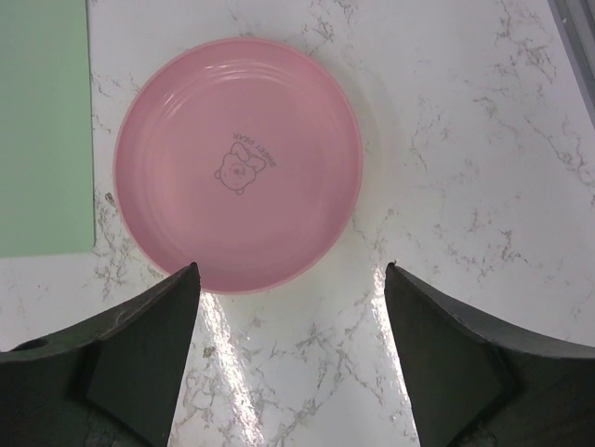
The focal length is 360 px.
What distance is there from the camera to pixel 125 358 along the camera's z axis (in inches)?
3.36

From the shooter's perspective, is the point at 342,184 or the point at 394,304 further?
the point at 342,184

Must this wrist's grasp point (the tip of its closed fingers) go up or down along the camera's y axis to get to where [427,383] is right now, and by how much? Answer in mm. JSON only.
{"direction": "down", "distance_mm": 24}

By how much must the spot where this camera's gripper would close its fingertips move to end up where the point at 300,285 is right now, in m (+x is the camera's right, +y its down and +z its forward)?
(0.006, 0.030, 0.156)

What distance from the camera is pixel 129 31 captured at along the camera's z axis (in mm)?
328

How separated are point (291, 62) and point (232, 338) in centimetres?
23.1

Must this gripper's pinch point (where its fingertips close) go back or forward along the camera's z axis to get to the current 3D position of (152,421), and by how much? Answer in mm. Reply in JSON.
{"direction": "back", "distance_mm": 49}

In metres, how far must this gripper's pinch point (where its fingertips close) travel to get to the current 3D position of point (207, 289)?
0.14

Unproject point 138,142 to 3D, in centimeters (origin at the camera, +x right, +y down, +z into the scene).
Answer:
(-13.1, -6.8, 30.1)

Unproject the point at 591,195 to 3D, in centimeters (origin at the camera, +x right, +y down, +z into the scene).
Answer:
(23.2, -2.3, 28.2)

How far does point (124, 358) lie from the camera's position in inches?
3.32

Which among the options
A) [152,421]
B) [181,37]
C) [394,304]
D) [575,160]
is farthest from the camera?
[181,37]

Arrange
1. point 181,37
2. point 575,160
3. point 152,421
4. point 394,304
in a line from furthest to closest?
point 181,37, point 575,160, point 394,304, point 152,421

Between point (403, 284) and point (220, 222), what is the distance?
213mm

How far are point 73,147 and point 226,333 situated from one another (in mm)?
219

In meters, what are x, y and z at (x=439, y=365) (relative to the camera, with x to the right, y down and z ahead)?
(0.037, 0.037, 0.094)

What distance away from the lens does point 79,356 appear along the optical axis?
0.07m

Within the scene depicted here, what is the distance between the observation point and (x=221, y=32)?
0.32 meters

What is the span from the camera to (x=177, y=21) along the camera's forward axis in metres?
0.32

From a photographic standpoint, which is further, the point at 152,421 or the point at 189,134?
the point at 189,134

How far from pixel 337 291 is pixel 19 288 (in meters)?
0.29

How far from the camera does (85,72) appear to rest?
33.1 centimetres

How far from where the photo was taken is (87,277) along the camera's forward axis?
12.84 inches

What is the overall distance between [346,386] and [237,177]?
195mm

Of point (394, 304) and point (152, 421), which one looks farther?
point (394, 304)

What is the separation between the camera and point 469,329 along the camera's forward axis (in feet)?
0.27

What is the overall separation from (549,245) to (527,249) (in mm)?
17
